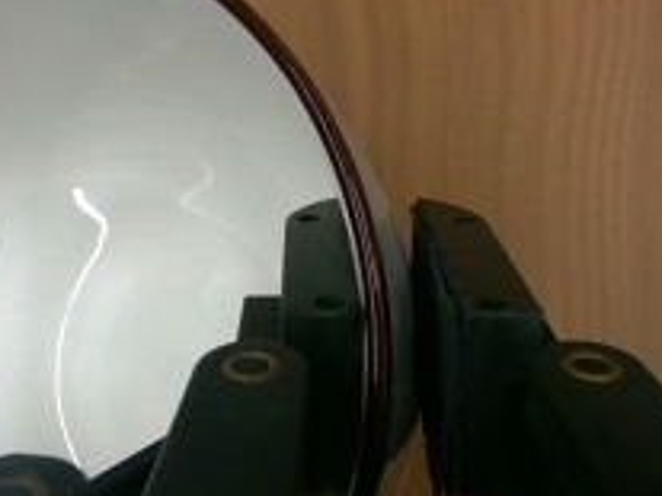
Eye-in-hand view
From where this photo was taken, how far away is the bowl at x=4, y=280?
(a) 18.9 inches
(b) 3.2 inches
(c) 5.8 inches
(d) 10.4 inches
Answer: c
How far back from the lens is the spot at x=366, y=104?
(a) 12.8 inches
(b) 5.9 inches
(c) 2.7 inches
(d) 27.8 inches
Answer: b
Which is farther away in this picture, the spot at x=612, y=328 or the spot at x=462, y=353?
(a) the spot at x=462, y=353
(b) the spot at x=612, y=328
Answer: b
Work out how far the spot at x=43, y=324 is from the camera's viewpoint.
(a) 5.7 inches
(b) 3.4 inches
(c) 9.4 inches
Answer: a
